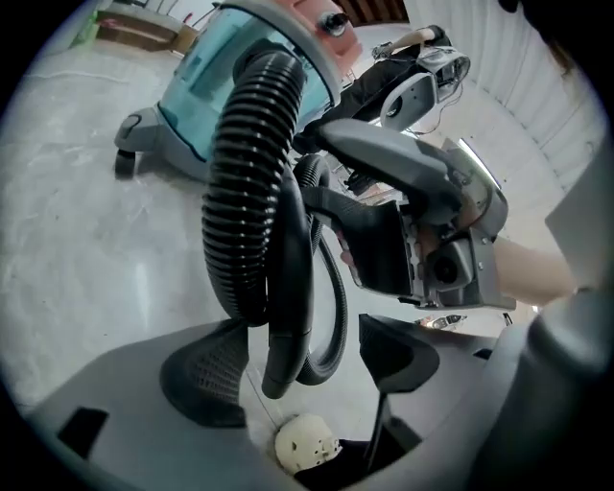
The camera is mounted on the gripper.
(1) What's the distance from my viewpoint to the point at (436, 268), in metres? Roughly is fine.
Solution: Close to 0.10 m.
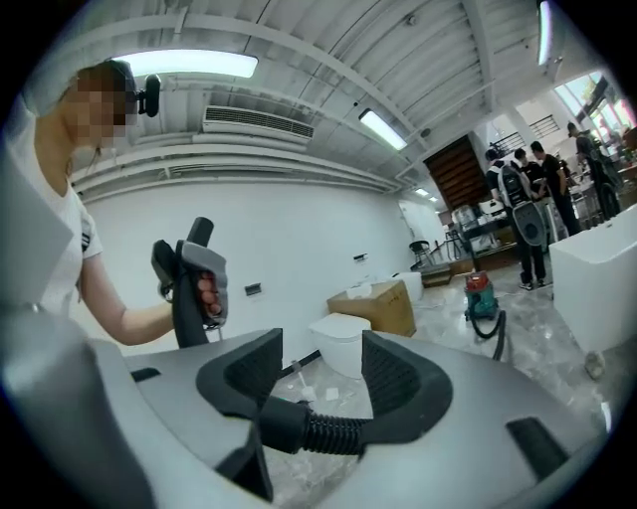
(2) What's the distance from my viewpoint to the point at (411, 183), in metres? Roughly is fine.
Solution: Close to 3.81 m.
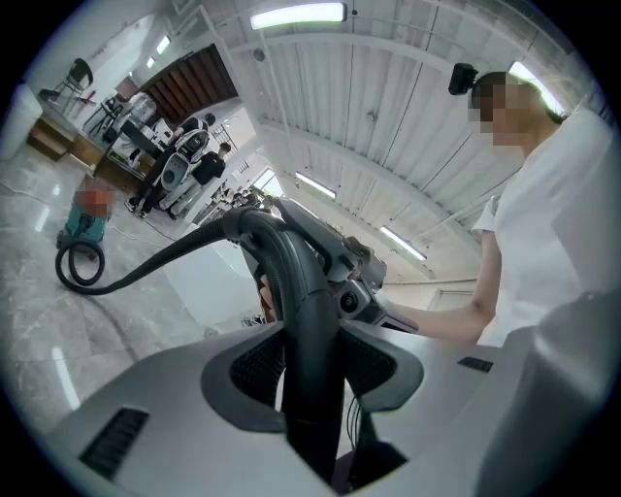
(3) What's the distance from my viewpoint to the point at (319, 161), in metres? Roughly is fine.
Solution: Close to 2.95 m.
